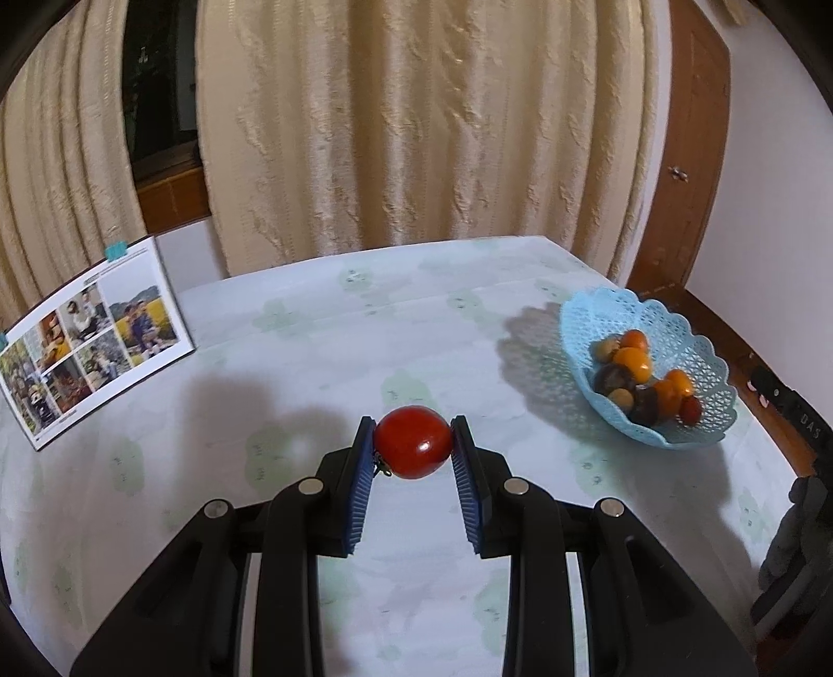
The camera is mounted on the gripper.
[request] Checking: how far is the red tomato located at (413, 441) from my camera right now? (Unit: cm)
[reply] 10.8cm
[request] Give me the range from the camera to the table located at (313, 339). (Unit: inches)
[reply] 12.9in
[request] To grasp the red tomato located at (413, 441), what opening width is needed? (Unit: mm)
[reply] 28mm
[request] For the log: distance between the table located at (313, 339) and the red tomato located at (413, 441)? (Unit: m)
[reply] 0.247m
